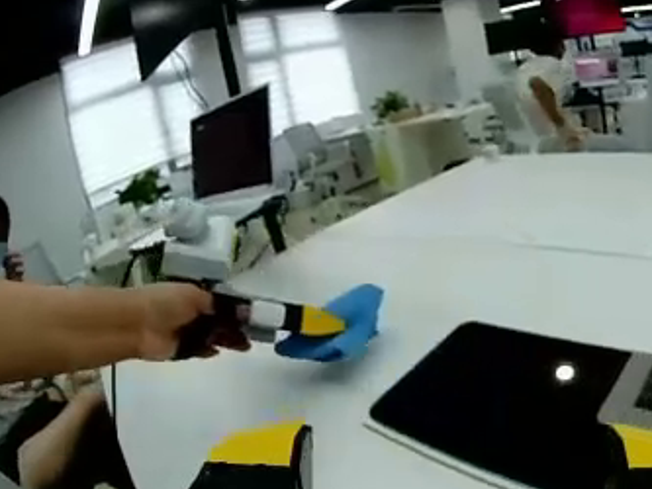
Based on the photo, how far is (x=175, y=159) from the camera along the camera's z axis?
425.6cm

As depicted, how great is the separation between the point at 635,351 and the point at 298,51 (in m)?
5.33

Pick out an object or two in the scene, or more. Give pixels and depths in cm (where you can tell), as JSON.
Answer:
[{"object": "mirror", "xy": [517, 407]}, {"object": "cloth", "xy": [359, 323], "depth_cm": 40.3}]

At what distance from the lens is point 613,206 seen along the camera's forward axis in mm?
562

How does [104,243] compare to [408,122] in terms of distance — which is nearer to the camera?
[104,243]

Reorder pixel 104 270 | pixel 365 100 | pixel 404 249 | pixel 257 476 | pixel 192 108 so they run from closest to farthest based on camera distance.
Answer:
pixel 257 476
pixel 404 249
pixel 104 270
pixel 192 108
pixel 365 100

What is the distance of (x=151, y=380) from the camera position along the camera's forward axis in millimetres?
516

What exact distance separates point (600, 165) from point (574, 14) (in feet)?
7.31

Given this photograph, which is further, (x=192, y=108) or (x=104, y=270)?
(x=192, y=108)

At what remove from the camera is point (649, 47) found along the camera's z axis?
3.69 meters

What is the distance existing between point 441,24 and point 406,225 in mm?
6236

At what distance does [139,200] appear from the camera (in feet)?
8.96

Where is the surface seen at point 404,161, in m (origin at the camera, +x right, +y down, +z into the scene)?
(0.732, -0.798, 3.849)

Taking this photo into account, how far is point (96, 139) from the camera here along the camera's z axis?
3.82m

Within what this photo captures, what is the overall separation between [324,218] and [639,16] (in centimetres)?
506.1

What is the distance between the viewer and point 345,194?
460.4 cm

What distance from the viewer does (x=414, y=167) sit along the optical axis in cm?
388.7

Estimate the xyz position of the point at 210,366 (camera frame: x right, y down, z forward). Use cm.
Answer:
(-15.5, 15.3, 50.5)
